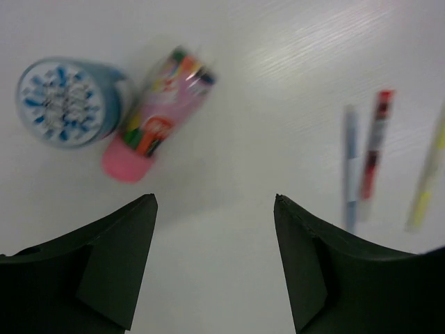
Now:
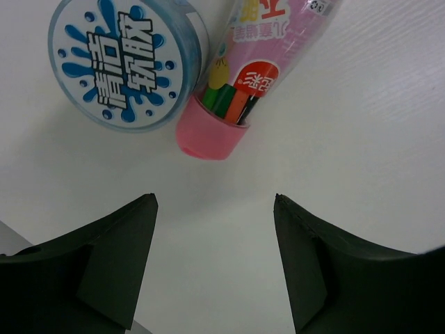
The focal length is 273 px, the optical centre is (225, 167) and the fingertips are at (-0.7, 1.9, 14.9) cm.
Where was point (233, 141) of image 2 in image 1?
[145, 169]
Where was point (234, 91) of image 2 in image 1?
[143, 133]
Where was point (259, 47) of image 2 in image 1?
[160, 108]
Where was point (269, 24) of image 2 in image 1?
[166, 95]
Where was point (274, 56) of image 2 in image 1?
[168, 114]
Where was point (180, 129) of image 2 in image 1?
[106, 157]
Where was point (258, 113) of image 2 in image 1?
[165, 147]
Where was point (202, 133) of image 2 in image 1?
[120, 161]
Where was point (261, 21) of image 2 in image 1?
[161, 93]
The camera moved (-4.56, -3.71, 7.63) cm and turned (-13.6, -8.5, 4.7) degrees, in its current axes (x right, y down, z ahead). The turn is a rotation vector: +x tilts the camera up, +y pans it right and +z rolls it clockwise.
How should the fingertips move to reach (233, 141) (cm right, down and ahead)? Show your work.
Match in image 1: (145, 169)
Lens distortion: small
Corrected for the turn = (145, 169) rotated by (13.6, 8.5, -4.7) degrees = (184, 109)
Parallax in x = 184 - 233 = -49 px
Pixels from centre = 184 - 225 = -41 px
Depth = (focal length * move right - pixels from centre * move ahead) / parallax = (273 * (-4.56) - (-41) * 7.63) / (-49) = (-1244.88 - (-312.83)) / (-49) = -932.05 / (-49) = 19.0 cm
Right of the camera = (x - centre x) * depth / focal length = (233 - 225) * 19.0 / 273 = 0.6 cm
Down from the camera = (y - centre y) * depth / focal length = (141 - 167) * 19.0 / 273 = -1.8 cm
From the fingertips = (right, down, depth) - fingertips = (0.6, -1.8, 19.0) - (-0.7, 1.9, 14.9) = (1.3, -3.7, 4.1) cm
Between the fingers? no
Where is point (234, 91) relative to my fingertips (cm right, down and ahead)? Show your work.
Match in image 1: (143, 133)
Lens distortion: small
Corrected for the turn = (143, 133) rotated by (13.6, 8.5, -4.7) degrees = (177, 72)
Parallax in x = 177 - 234 = -57 px
Pixels from centre = 177 - 225 = -48 px
Depth = (focal length * move right - pixels from centre * move ahead) / parallax = (273 * (-4.56) - (-48) * 7.63) / (-57) = (-1244.88 - (-366.24)) / (-57) = -878.64 / (-57) = 15.4 cm
Right of the camera = (x - centre x) * depth / focal length = (234 - 225) * 15.4 / 273 = 0.5 cm
Down from the camera = (y - centre y) * depth / focal length = (91 - 167) * 15.4 / 273 = -4.3 cm
From the fingertips = (right, down, depth) - fingertips = (0.5, -4.3, 15.4) - (-0.7, 1.9, 14.9) = (1.2, -6.2, 0.5) cm
Between the fingers? no
